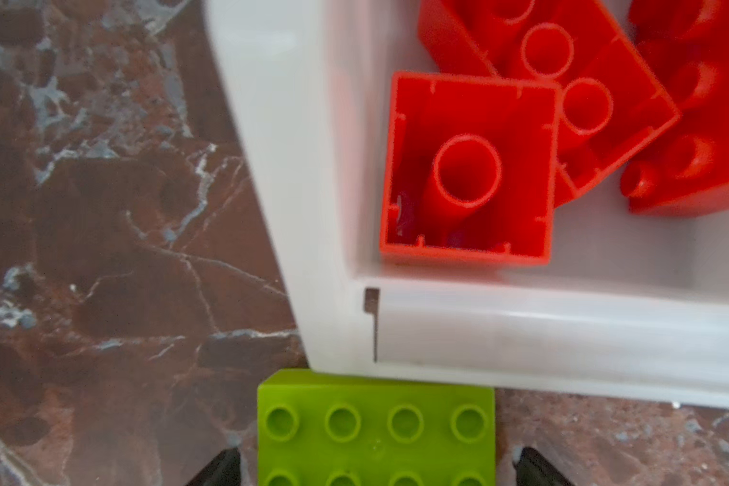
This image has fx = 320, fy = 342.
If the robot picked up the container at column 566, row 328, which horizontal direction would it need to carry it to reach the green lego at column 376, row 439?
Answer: left
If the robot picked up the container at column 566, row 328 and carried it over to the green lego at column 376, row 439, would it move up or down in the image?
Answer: down
